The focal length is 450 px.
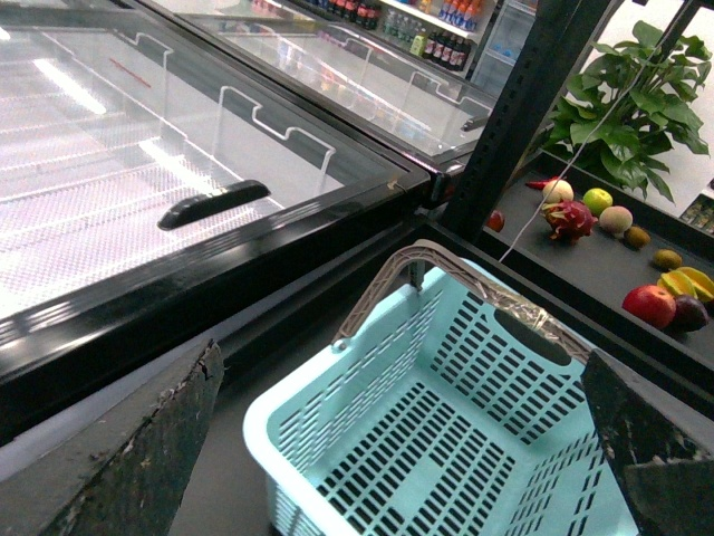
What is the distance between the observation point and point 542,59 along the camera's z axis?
2.303 feet

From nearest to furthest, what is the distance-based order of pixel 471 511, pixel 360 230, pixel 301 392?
pixel 301 392 < pixel 471 511 < pixel 360 230

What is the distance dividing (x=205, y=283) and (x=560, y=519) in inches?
17.37

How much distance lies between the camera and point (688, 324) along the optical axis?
99.8 centimetres

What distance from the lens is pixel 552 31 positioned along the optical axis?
0.675m

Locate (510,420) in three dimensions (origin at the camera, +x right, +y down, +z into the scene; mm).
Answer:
(219, 208, 633)

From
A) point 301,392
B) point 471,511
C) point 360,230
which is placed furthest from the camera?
point 360,230

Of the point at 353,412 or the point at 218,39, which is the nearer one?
the point at 353,412

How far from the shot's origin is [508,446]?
24.87 inches

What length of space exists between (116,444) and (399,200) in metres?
0.780

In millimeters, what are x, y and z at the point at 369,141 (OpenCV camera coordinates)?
(28, -279, 933)

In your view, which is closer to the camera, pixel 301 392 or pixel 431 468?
pixel 301 392

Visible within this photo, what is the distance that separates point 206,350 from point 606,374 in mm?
84

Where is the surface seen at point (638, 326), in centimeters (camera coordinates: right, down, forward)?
(56.7, 10.5, 88.8)

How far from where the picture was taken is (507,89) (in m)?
0.755

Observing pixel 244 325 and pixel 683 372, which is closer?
pixel 244 325

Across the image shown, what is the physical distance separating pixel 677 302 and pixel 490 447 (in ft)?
2.277

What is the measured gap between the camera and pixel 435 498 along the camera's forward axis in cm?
54.3

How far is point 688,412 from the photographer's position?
2.99 inches

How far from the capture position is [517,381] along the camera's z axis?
0.608 meters

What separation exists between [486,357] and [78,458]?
1.999ft

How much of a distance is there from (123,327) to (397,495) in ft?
1.195

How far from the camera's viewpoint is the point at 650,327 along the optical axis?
0.900 m
